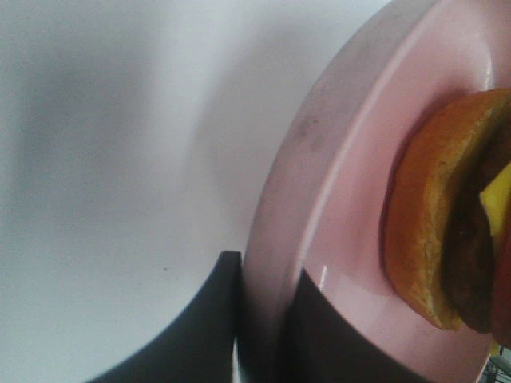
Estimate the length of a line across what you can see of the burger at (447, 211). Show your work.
Physical size ≈ 8.1 cm
Endpoints: (447, 105), (447, 329)
Size in pixels = 329 - 105 = 224 px
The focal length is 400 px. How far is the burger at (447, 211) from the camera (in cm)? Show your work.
Depth = focal length · physical size / size in pixels = 400 · 8.1 / 224 = 14.5 cm
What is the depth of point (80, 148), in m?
0.15
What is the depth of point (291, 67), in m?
0.21
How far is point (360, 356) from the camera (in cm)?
6.9
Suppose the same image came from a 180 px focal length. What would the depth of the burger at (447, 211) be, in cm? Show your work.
Depth = focal length · physical size / size in pixels = 180 · 8.1 / 224 = 6.5 cm
